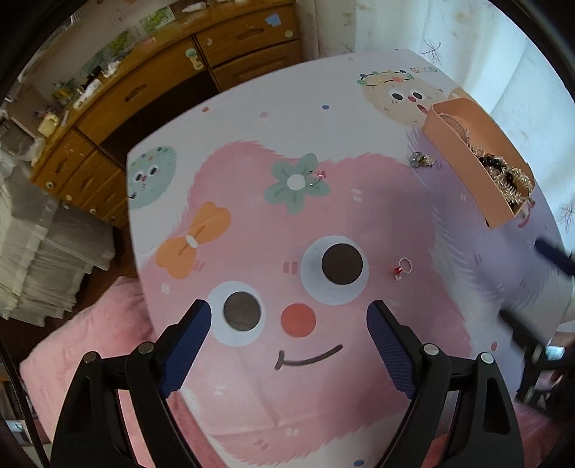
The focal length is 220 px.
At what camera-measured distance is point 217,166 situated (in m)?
0.267

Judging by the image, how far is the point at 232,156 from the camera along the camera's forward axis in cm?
26.8

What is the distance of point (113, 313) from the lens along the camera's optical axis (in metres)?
0.368

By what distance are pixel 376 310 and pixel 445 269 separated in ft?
0.522

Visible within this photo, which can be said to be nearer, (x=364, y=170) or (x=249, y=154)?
(x=364, y=170)

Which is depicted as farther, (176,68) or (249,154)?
(176,68)

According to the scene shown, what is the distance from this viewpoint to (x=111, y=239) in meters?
0.953

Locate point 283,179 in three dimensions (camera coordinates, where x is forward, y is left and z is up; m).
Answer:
(0.248, 0.004, 0.075)

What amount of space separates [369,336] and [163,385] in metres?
0.189

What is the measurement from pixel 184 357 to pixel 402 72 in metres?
0.502

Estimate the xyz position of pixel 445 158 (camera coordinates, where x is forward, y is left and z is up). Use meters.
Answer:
(0.226, -0.215, 0.116)

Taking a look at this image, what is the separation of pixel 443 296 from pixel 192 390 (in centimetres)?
30.0

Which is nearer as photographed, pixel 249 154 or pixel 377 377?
pixel 377 377

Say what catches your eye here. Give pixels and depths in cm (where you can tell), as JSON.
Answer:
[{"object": "pink quilt", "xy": [83, 342]}, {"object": "peach tray", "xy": [464, 158], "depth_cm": 19.4}, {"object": "pink stone", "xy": [313, 177], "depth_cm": 24.3}, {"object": "red bead", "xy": [399, 269], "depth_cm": 19.9}]

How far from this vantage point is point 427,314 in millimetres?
188

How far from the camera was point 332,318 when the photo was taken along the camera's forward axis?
20.3 centimetres

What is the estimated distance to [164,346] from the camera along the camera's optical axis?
0.236 feet

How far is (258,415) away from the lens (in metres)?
0.185
